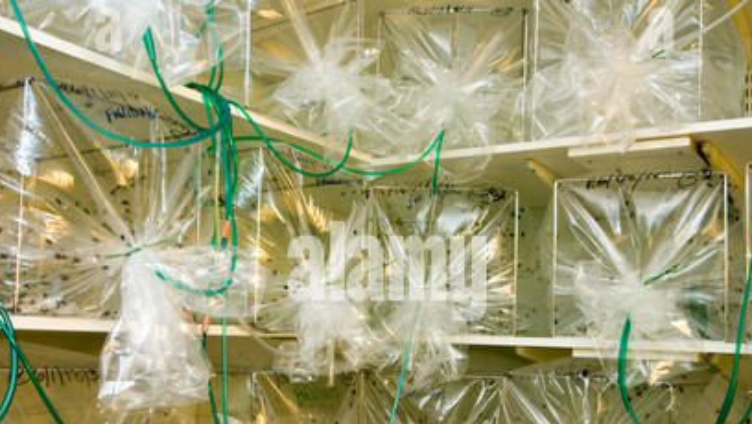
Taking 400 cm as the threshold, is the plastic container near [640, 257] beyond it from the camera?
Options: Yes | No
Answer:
No
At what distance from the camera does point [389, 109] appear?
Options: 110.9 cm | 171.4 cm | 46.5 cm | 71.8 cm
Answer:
171.4 cm
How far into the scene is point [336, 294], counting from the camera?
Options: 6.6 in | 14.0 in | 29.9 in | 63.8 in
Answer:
63.8 in
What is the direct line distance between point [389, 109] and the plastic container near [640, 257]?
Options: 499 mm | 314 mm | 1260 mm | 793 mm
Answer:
499 mm
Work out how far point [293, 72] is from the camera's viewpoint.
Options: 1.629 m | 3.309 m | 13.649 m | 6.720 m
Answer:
1.629 m
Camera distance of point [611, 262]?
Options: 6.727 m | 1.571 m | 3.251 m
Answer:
1.571 m
